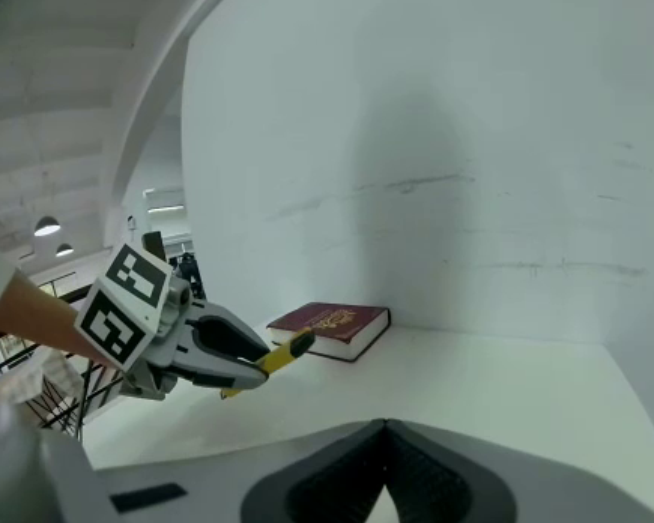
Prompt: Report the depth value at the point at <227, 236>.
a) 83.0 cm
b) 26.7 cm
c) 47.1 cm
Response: a

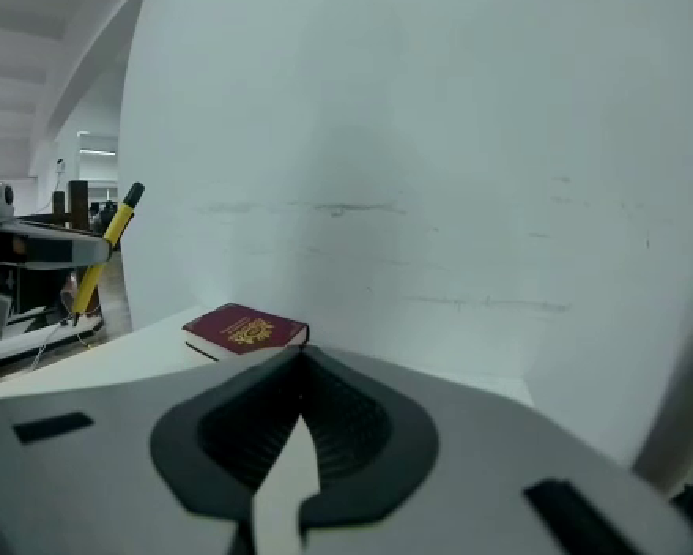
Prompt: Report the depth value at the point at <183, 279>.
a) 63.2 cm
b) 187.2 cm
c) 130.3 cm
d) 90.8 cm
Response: a

